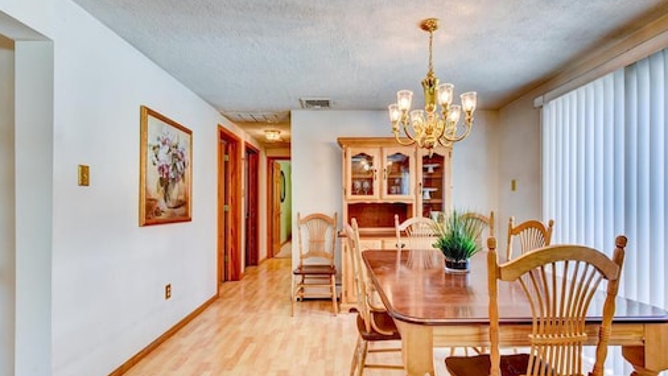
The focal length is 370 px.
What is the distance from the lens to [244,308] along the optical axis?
388cm

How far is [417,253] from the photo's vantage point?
272cm

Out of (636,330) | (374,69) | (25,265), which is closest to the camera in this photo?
(636,330)

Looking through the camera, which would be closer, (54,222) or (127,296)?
(54,222)

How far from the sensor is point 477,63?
9.37 feet

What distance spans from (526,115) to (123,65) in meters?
3.48

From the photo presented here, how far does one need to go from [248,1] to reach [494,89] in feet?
8.09

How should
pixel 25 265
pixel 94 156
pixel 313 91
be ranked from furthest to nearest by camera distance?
pixel 313 91
pixel 94 156
pixel 25 265

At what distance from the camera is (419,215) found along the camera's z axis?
3.90 meters

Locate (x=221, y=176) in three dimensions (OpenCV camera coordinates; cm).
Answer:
(-135, -14, 450)

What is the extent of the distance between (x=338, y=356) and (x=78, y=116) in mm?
2233

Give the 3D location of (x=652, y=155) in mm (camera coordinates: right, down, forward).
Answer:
(1803, -184, 2070)

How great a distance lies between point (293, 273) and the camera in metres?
3.89

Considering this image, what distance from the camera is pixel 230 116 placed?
461cm

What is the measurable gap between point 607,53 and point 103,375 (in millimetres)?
3833

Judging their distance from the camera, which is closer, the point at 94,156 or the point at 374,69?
the point at 94,156

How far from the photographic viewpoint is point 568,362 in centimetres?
116

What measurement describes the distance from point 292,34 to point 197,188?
6.50ft

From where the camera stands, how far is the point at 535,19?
2.12m

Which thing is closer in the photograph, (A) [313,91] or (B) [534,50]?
(B) [534,50]

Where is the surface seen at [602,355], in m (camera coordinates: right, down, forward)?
(0.87, 0.54, 1.17)

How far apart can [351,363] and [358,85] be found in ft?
7.59

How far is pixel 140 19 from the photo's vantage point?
7.19 ft
